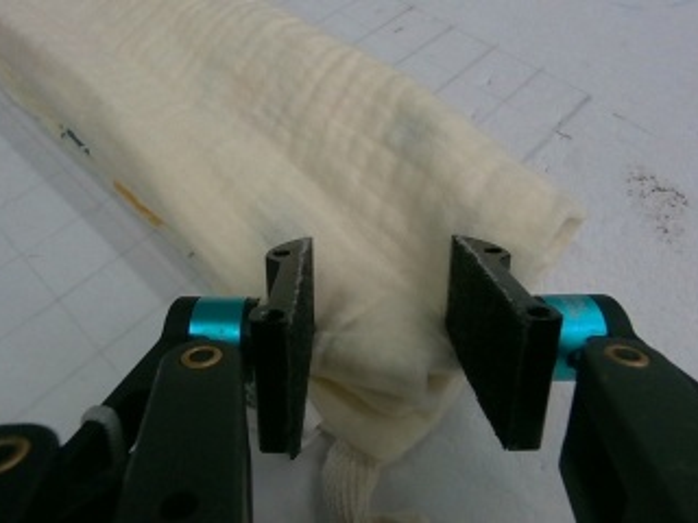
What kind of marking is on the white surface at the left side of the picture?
It has thin grey lines crossing to form a grid.

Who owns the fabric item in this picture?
The photo doesn't show who owns it, so I can't tell.

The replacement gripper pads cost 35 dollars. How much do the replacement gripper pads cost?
35 dollars

the point at column 57, row 378 or the cloth at column 308, row 120 nearer to camera
The point at column 57, row 378.

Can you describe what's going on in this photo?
Two black gripper fingers with shiny blue parts are positioned around the end of a cream-colored fabric item with a cord, lying on a white surface.

